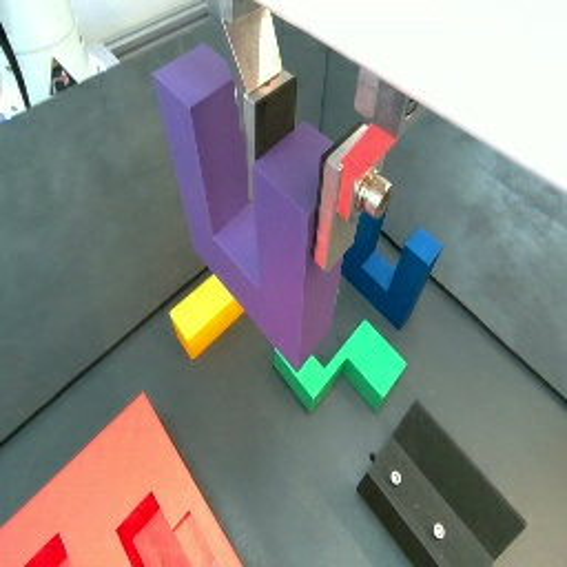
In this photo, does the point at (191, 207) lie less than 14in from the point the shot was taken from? Yes.
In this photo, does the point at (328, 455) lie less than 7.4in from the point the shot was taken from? No.
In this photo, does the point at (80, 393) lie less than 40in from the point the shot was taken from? Yes.
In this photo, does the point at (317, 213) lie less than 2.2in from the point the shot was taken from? No.
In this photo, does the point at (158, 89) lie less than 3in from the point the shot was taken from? No.
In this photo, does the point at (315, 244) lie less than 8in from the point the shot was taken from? Yes.
